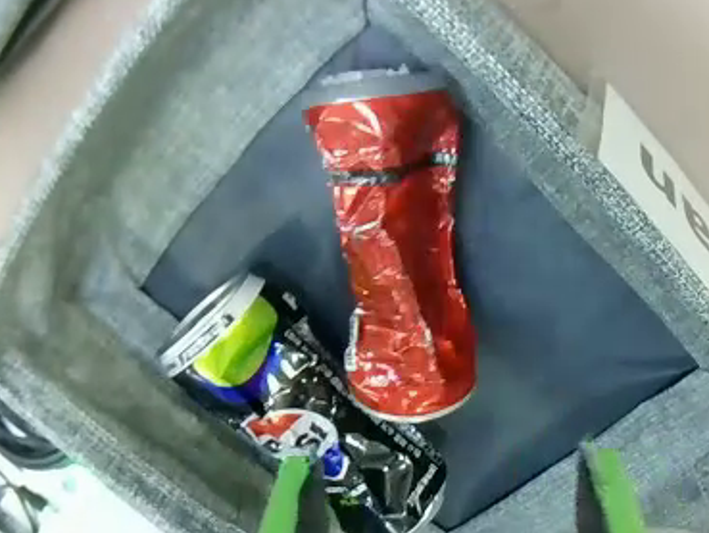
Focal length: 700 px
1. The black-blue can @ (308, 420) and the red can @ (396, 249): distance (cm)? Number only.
8
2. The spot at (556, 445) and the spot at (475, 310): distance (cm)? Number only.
8
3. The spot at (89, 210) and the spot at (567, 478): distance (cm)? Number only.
25
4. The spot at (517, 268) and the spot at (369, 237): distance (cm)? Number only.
7
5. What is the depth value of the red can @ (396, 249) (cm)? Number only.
24
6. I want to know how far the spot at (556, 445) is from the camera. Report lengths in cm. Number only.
31
